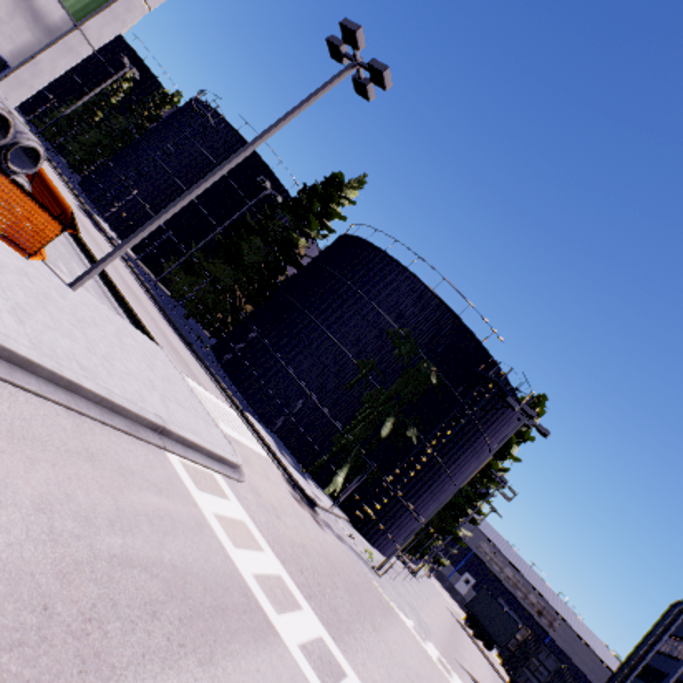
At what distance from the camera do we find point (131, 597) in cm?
629

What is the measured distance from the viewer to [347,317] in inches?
1235

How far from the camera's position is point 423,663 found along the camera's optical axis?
19.5m

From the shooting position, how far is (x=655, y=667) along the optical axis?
4794 centimetres

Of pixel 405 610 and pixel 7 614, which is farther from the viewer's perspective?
pixel 405 610

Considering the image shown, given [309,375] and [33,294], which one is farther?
[309,375]

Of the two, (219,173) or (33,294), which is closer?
(33,294)

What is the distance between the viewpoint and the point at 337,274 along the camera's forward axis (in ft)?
109

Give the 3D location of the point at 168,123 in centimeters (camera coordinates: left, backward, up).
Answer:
(1448, -4183, 1833)

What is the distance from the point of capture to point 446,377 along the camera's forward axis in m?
30.9

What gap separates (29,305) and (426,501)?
91.6ft

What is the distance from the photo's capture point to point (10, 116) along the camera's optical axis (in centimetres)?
1207

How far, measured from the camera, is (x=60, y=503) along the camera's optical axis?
6327 millimetres

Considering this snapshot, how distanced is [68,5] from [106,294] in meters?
9.92

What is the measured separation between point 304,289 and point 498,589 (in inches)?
2396

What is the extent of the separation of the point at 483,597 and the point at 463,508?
13.1 meters

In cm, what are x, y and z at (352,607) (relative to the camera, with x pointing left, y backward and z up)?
(-27, -1612, -735)

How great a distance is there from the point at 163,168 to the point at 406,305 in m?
22.7

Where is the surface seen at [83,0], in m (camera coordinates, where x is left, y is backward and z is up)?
(8.65, -16.18, 11.45)

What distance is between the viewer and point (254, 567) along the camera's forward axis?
35.8 feet

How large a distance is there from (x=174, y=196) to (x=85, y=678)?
38.6 metres

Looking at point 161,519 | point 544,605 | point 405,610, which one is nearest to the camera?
point 161,519

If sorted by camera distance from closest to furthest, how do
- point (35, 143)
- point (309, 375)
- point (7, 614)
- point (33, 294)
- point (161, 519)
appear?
point (7, 614), point (161, 519), point (33, 294), point (35, 143), point (309, 375)
